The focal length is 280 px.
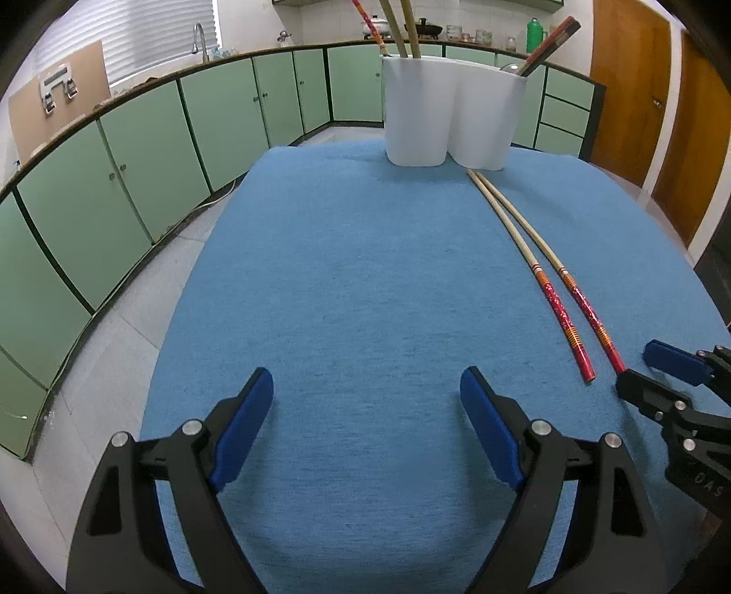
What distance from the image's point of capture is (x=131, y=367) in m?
0.68

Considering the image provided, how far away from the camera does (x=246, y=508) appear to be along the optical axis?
0.296 ft

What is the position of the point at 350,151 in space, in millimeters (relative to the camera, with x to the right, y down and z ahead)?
(-21, -186, 316)

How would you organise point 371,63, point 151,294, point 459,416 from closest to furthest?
point 459,416
point 151,294
point 371,63

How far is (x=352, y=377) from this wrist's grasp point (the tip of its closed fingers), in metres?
0.008

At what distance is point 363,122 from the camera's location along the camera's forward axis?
2022 mm

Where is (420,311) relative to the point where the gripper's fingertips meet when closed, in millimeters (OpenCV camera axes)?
(30, -28, 25)

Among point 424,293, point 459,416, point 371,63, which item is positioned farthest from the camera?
point 371,63

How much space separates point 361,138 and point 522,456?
2.14 m

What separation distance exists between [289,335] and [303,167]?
0.23 metres

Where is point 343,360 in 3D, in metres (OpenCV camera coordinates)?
(-0.012, 0.030, 0.139)

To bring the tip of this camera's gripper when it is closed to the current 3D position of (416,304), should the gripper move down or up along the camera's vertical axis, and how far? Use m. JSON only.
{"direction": "up", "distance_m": 0.033}

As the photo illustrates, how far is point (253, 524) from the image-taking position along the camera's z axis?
3.35 inches

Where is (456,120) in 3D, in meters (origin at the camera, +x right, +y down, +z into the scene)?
(0.094, -0.188, 0.240)

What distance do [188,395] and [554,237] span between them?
287mm

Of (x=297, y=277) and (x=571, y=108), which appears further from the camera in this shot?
(x=571, y=108)

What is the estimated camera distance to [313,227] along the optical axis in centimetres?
21.2

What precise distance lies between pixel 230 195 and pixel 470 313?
5.100 ft

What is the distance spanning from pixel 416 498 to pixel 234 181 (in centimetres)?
169.7

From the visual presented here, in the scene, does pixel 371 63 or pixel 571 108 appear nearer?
pixel 571 108

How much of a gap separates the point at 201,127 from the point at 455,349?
1.51 meters

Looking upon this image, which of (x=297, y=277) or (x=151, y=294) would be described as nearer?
(x=297, y=277)

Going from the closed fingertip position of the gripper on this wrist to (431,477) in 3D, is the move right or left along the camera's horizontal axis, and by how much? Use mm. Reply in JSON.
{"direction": "right", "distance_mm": 27}

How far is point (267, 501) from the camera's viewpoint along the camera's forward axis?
3.66 inches

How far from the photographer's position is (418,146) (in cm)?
25.7

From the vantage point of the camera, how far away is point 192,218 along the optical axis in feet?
4.04

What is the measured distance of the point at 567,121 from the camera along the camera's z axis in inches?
51.43
